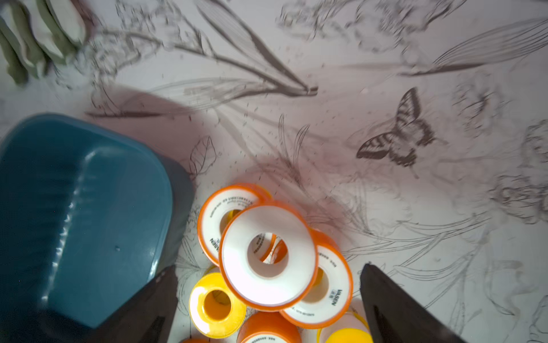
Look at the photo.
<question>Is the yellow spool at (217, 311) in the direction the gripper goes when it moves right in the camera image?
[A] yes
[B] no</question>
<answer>[B] no</answer>
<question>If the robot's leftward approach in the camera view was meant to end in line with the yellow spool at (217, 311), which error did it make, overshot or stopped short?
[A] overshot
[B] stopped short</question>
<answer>[B] stopped short</answer>
